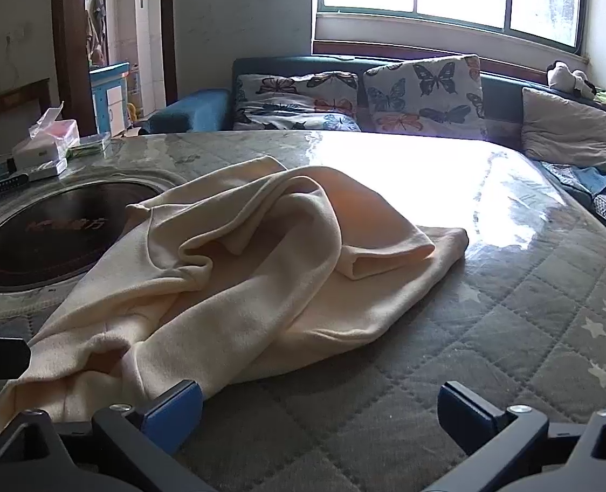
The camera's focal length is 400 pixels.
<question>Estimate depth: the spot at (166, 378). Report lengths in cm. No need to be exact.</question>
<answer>Roughly 18 cm</answer>
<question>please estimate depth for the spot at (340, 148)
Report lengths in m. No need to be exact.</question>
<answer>Roughly 0.56 m</answer>
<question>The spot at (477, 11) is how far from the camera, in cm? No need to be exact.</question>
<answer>Roughly 236 cm</answer>
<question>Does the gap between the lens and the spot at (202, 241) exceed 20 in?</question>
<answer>No</answer>
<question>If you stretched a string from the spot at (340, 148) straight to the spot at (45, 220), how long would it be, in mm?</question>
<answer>Roughly 400 mm</answer>
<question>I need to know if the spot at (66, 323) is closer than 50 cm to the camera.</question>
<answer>Yes</answer>
